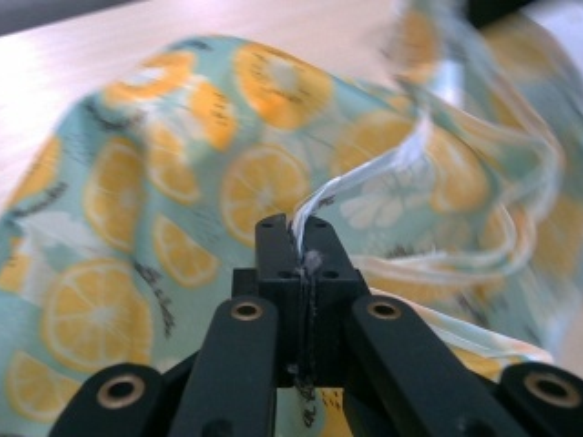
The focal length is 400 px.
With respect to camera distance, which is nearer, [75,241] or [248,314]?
[248,314]

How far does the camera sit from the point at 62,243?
0.18m

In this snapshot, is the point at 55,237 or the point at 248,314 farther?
the point at 55,237

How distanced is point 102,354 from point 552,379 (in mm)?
174

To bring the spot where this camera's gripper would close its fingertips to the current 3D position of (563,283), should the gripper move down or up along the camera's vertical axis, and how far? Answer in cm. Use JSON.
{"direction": "down", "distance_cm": 3.6}

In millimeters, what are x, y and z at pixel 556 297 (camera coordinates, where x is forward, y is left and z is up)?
(273, -173, -52)

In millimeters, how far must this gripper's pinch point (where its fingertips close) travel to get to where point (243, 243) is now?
84

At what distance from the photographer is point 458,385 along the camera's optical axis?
54mm

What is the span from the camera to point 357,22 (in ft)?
1.58

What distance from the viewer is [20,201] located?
0.596 ft

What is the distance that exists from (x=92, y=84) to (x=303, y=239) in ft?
1.08

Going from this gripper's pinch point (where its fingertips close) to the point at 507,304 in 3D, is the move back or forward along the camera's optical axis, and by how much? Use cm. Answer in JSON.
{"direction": "forward", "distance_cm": 13.5}

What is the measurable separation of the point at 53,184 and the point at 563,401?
0.21 m

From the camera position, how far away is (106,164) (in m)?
0.19

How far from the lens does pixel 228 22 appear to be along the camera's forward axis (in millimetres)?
443

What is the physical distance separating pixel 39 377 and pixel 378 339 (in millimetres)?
167

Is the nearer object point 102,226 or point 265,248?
point 265,248

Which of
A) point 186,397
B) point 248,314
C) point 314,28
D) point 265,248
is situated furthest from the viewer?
point 314,28

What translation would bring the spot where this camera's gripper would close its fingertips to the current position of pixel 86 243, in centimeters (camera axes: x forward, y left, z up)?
(7.0, 9.9, -0.4)

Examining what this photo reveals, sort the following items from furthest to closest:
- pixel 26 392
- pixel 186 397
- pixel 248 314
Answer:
1. pixel 26 392
2. pixel 248 314
3. pixel 186 397

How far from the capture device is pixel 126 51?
382mm

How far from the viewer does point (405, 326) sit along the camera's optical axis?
6.7 cm

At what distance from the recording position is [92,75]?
1.153 ft

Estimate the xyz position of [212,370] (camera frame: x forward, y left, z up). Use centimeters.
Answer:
(5.5, 1.1, -2.2)

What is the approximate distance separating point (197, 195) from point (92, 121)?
70 mm

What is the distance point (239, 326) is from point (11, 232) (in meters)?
0.17

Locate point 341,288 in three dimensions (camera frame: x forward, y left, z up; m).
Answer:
(0.079, -0.010, -0.014)
